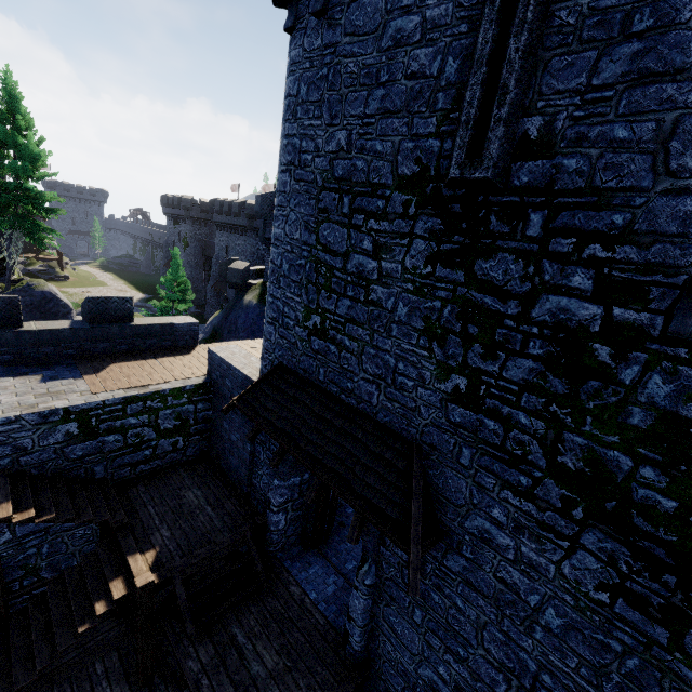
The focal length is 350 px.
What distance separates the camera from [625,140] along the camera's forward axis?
378 centimetres

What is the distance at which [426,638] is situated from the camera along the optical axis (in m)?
6.42

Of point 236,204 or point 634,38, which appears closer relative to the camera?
point 634,38

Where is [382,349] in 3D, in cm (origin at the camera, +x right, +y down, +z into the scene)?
(68, 7, 647)

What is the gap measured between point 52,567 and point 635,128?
15503 mm

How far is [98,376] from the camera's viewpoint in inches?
413

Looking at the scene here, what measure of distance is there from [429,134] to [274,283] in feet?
16.0

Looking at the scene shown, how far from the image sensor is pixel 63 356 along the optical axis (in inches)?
446

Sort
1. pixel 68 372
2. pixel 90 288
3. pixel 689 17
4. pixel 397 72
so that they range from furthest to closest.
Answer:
pixel 90 288 > pixel 68 372 > pixel 397 72 > pixel 689 17

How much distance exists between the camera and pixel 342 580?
9438 mm

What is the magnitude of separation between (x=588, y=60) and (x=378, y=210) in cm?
324

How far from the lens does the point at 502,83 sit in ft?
14.6

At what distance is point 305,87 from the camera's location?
23.6ft

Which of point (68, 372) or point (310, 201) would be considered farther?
point (68, 372)

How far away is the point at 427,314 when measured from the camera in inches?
225

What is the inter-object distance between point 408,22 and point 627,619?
8.84 metres

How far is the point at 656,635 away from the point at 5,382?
14230 mm

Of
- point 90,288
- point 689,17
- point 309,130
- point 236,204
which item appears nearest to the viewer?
point 689,17

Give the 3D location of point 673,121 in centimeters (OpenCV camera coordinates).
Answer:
(332, -228, 351)

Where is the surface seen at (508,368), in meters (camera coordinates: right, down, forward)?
(2.30, 0.31, 4.89)

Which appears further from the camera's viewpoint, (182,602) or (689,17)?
(182,602)

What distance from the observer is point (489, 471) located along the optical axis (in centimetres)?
525

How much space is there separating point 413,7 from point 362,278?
13.8 ft
